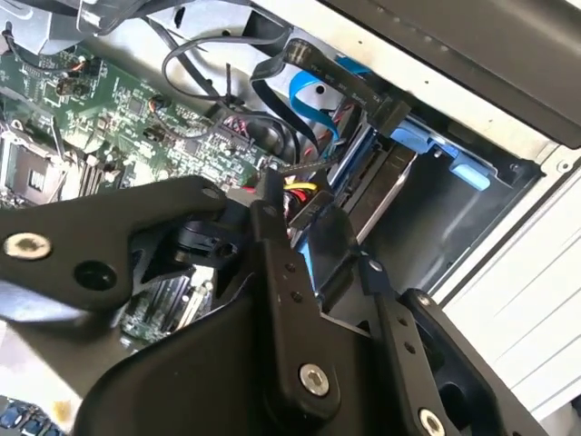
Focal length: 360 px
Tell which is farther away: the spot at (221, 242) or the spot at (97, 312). the spot at (221, 242)
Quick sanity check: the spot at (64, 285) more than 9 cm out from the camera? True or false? false
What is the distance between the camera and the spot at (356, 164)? 16.9 cm
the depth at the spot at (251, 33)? 19.7 cm
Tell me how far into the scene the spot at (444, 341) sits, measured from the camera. 9.8 cm
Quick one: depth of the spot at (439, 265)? 18.6 cm
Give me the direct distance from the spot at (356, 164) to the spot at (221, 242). 8.8 cm
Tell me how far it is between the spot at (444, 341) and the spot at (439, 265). 9.5 cm
